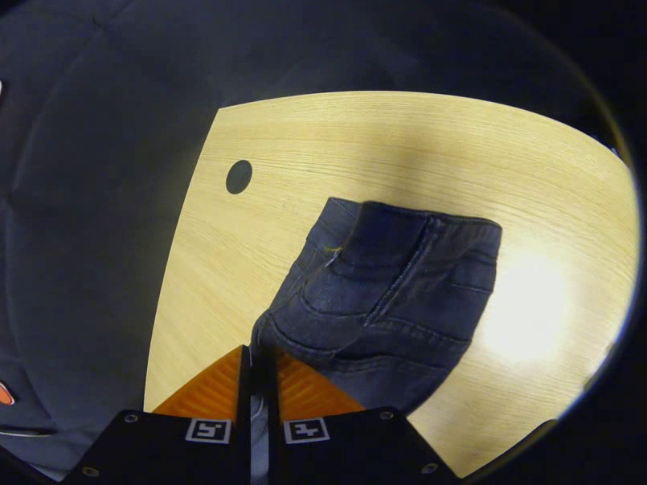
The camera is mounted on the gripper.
**Camera-to-wooden table at pixel column 379, row 140 range?**
24.1 centimetres

**Camera-to-point column 393, row 311 range?**
18.4 centimetres

**Camera-to-point column 244, row 388 range?**
9.0 centimetres

